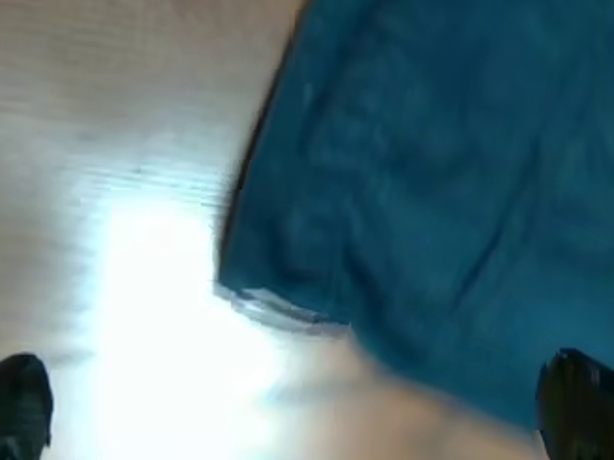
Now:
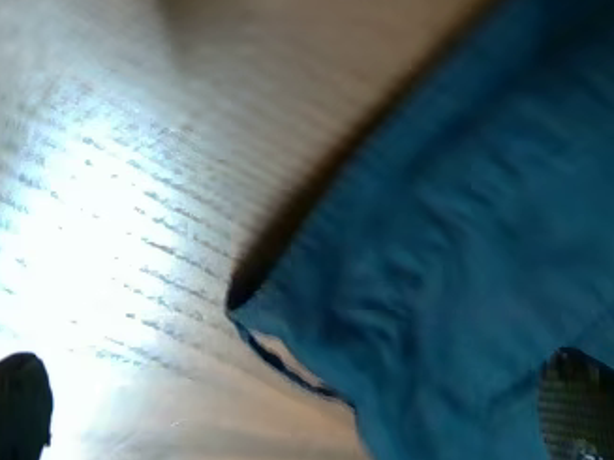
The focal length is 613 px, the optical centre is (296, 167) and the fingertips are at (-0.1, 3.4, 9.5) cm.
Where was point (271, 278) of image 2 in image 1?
[235, 246]
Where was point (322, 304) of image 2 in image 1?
[274, 256]
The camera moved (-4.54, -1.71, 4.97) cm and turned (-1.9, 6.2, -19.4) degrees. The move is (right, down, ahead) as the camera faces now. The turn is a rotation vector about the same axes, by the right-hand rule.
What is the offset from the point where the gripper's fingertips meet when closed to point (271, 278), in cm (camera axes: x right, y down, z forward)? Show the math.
In image 1: (235, 246)
Lens distortion: small
Corrected for the turn = (235, 246) rotated by (1.9, -6.2, 19.4) degrees = (149, 191)
Shift in x = 149 - 271 = -122 px
Pixels from centre = 149 - 296 = -147 px
Depth = (focal length * move right - pixels from centre * move ahead) / shift = (613 * (-4.54) - (-147) * 4.97) / (-122) = (-2783.02 - (-730.59)) / (-122) = -2052.43 / (-122) = 16.8 cm
Right of the camera = (x - centre x) * depth / focal length = (271 - 296) * 16.8 / 613 = -0.7 cm
Down from the camera = (y - centre y) * depth / focal length = (278 - 167) * 16.8 / 613 = 3.0 cm
From the fingertips = (right, down, depth) - fingertips = (-0.7, 3.0, 16.8) - (-0.1, 3.4, 9.5) = (-0.6, -0.4, 7.3) cm
Between the fingers? no
